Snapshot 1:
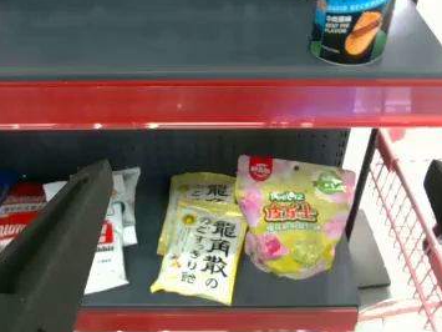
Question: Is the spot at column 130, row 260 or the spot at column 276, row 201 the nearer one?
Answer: The spot at column 276, row 201

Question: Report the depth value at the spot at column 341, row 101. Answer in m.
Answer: 0.347 metres

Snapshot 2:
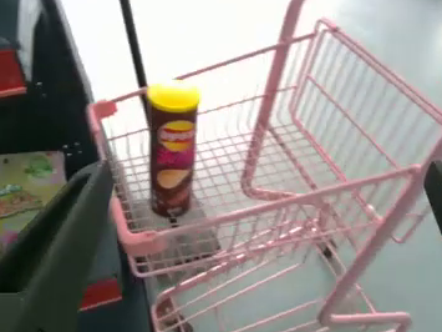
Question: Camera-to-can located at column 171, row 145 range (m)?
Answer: 0.567 metres

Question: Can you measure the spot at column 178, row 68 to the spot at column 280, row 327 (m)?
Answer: 1.545 metres

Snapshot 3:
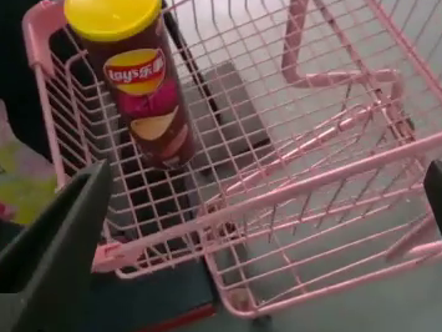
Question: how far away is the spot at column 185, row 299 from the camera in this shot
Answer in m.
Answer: 0.906 metres

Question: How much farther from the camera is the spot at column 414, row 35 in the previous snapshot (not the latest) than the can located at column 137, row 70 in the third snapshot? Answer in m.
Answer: 2.118 metres

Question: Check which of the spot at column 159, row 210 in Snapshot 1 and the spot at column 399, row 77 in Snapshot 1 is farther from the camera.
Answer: The spot at column 159, row 210 in Snapshot 1

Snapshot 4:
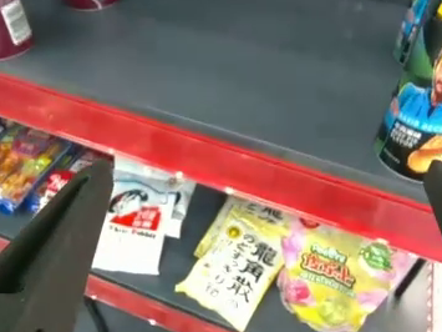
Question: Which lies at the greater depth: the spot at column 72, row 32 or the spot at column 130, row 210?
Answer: The spot at column 130, row 210

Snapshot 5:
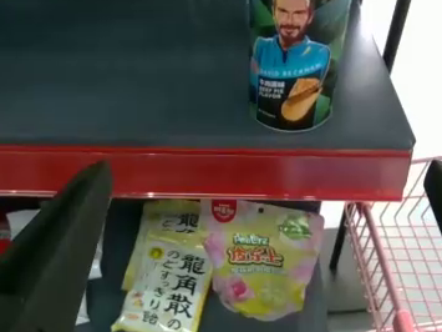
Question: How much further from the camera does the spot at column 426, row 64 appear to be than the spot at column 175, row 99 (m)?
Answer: 1.762 metres

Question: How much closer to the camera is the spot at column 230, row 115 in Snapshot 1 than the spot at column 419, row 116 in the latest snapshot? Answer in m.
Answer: 1.528 metres

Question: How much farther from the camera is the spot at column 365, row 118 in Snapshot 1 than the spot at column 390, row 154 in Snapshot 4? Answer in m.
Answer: 0.063 metres

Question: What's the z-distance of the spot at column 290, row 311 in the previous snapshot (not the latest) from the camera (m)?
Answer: 0.648 metres

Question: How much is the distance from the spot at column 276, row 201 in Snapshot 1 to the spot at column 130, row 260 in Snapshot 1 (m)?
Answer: 0.283 metres

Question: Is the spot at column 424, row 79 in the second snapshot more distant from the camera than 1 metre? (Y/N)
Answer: Y

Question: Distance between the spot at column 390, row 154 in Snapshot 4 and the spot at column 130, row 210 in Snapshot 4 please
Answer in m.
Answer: 0.538 metres

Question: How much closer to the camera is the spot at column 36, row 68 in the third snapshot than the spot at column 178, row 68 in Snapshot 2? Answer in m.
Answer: 1.833 metres

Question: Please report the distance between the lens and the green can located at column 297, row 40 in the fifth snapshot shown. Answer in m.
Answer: 0.255 metres

